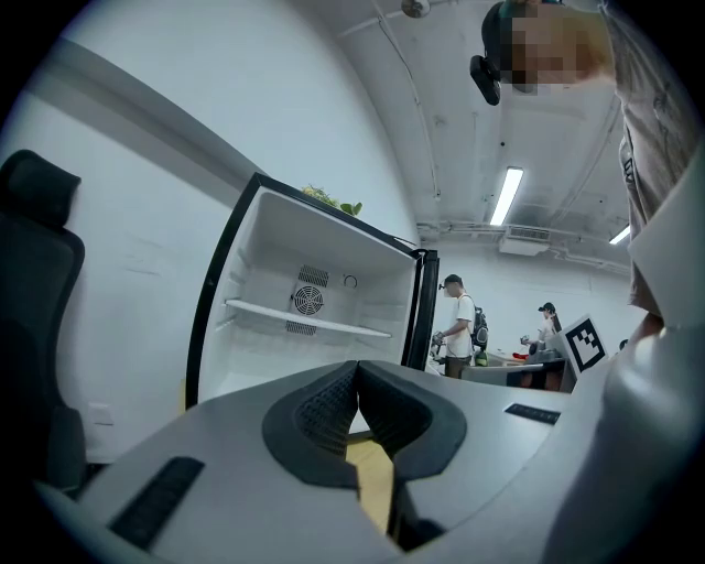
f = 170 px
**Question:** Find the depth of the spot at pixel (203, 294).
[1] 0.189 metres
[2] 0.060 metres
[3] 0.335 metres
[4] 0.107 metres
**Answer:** [1] 0.189 metres

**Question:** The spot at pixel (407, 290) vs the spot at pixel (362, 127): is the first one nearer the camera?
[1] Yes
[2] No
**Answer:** [1] Yes

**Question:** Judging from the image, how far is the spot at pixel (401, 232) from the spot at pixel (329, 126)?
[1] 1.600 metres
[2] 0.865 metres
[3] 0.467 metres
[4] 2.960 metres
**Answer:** [1] 1.600 metres

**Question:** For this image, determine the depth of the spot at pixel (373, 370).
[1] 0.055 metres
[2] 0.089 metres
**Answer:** [2] 0.089 metres

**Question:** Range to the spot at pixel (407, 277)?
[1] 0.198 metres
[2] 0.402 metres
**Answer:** [2] 0.402 metres

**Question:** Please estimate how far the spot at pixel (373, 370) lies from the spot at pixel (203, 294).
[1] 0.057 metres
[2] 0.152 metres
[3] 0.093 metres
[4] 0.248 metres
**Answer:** [4] 0.248 metres

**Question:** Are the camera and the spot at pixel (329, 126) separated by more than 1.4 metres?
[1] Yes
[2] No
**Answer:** [2] No

